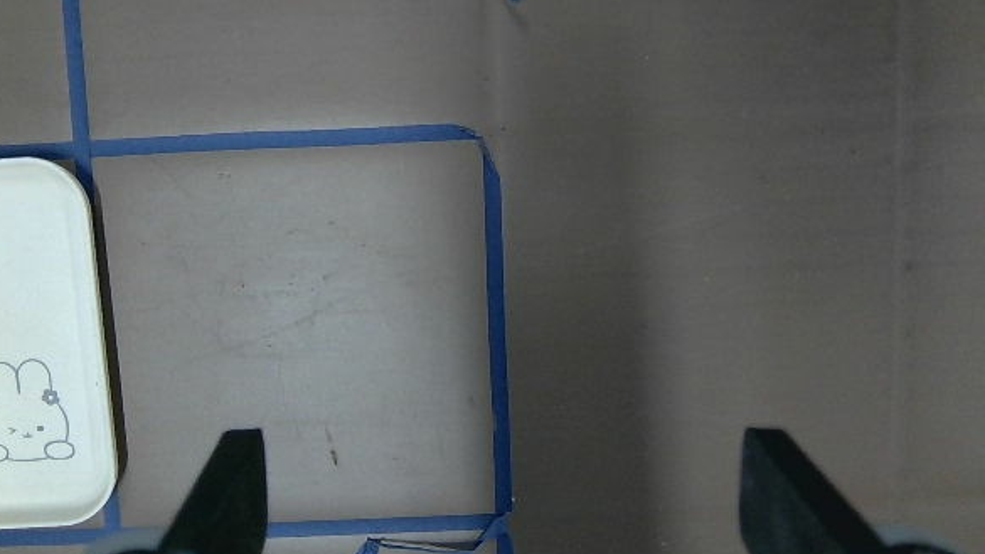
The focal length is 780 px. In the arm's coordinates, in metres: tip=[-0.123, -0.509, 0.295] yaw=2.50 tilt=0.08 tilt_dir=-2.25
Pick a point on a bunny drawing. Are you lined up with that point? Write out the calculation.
Bunny drawing: pixel (26, 421)
Where the gripper would land: (474, 244)
Offset right in the image ≈ -0.273 m
Offset up in the image ≈ -0.102 m
Image right, in the arm's axes = (cos(yaw), sin(yaw)) = (cos(2.50), sin(2.50)) = (-0.801, 0.598)
Image up, in the arm's axes = (-sin(yaw), cos(yaw)) = (-0.598, -0.801)
Move = offset right × image right + offset up × image up = -0.273 × (-0.801, 0.598) + (-0.102) × (-0.598, -0.801) = (0.280, -0.082) m
New position = tip + move = (-0.123, -0.509) + (0.280, -0.082) = (0.157, -0.591) m
Distance to move = √(0.280² + (-0.082)²) = 0.292 m
Lined up (within 0.02 m)? 0.292 ≥ 0.02, so no
